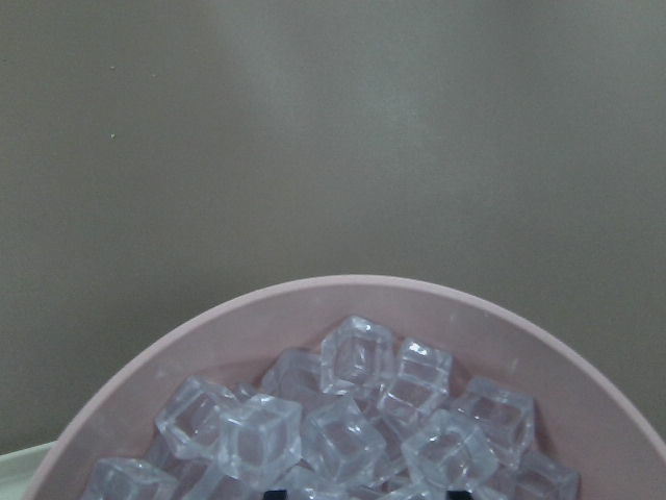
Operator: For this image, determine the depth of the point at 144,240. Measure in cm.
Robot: 27.6 cm.
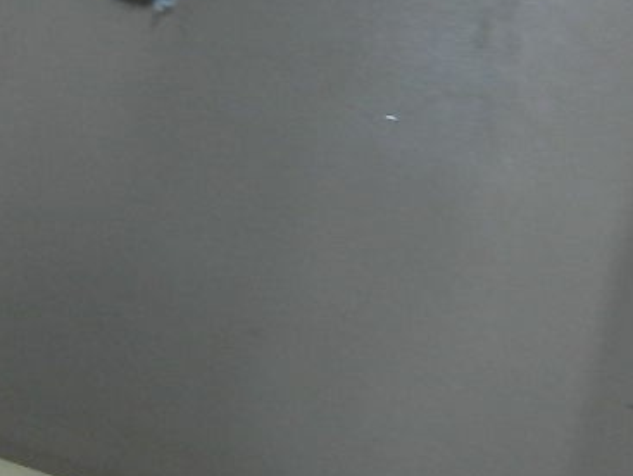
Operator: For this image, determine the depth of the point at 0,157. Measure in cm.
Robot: 38.5 cm.
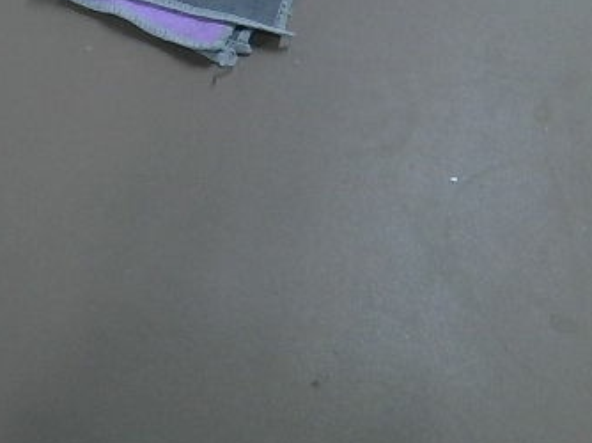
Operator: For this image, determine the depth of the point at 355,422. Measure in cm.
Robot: 33.7 cm.
